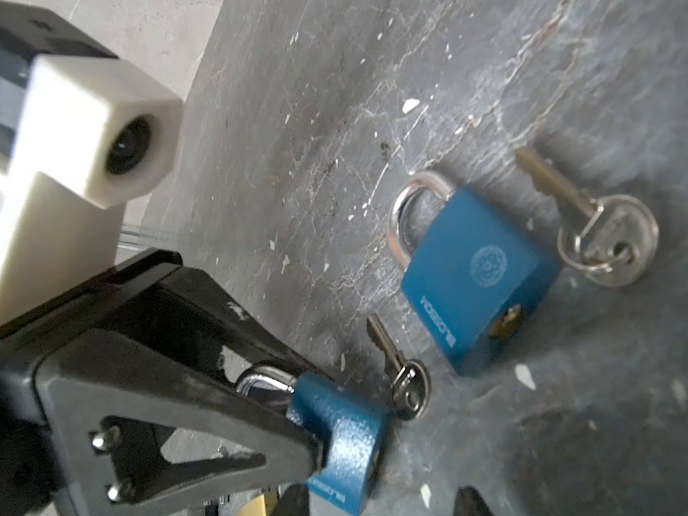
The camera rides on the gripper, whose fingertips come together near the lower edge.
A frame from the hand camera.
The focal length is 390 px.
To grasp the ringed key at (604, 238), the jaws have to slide right.
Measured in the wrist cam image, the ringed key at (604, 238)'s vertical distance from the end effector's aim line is 2.2 inches up.
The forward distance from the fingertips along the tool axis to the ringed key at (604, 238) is 0.9 inches.
